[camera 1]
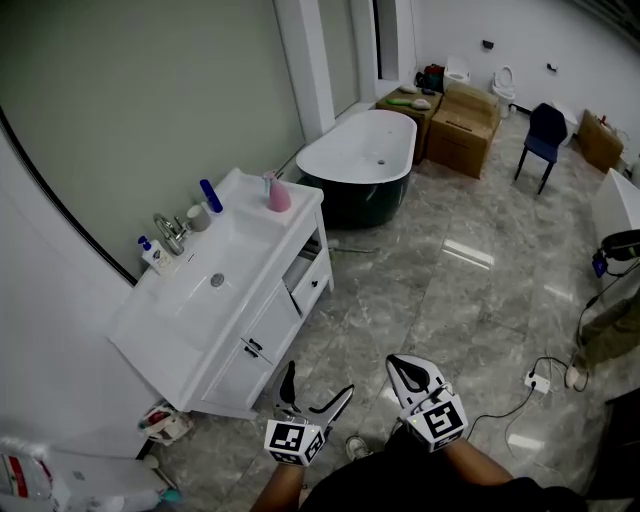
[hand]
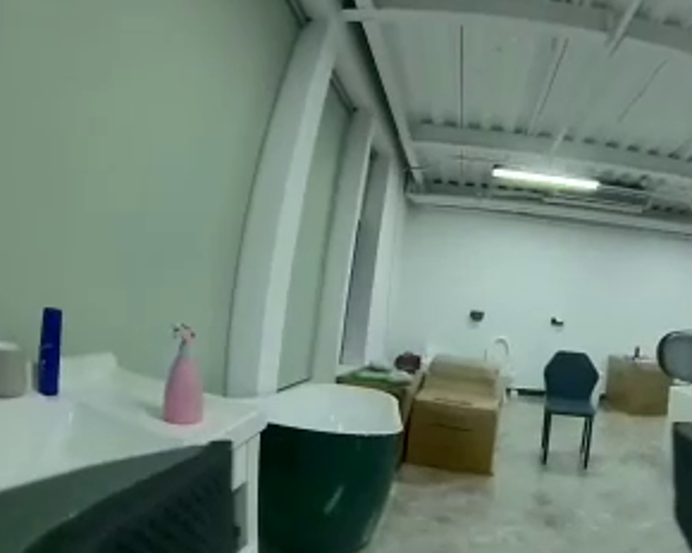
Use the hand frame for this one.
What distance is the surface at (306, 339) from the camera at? About 8 ft.
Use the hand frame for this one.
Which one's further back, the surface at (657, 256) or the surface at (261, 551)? The surface at (657, 256).
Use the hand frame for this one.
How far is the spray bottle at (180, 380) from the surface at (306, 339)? About 6 ft.
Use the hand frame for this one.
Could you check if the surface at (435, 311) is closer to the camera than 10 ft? No.
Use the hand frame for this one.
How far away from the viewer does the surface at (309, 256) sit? About 8 ft.
